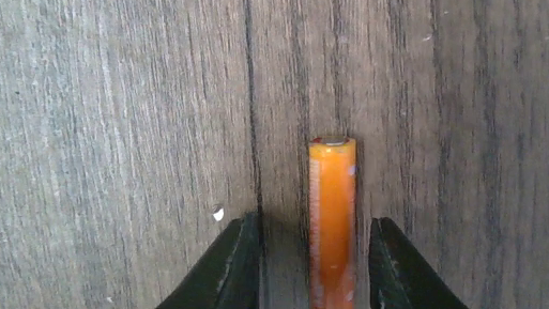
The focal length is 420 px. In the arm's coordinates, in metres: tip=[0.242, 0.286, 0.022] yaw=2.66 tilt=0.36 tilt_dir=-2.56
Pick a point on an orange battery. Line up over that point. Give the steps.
Orange battery: at (332, 227)
Where the gripper would land: (330, 242)
Error right in the picture ≈ 0.000 m
Error up in the picture ≈ 0.004 m
Picture right, in the arm's axes = (cos(yaw), sin(yaw)) = (cos(2.66), sin(2.66)) = (-0.886, 0.463)
Picture up, in the arm's axes = (-sin(yaw), cos(yaw)) = (-0.463, -0.886)
Move = error right · picture right + error up · picture up = 0.000 · (-0.886, 0.463) + 0.004 · (-0.463, -0.886) = (-0.002, -0.004) m
Goal = tip + move = (0.242, 0.286) + (-0.002, -0.004) = (0.240, 0.282) m
Distance to move = √((-0.002)² + (-0.004)²) = 0.004 m
Already lined up (within 0.02 m)? 0.004 < 0.02, so yes
